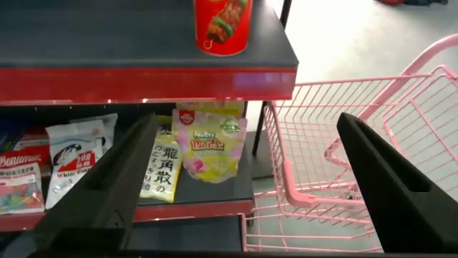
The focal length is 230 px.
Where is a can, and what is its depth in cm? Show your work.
Location: (222, 15)
Endpoints: (195, 27), (249, 27)
Apparent size = 249 - 195 = 54 px
True size: about 6.2 cm
Distance = focal length * true size / apparent size = 230 * 6.2 / 54 = 26.4 cm
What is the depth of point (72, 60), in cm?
26.1
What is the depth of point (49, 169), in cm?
60.4
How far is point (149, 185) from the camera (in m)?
0.596
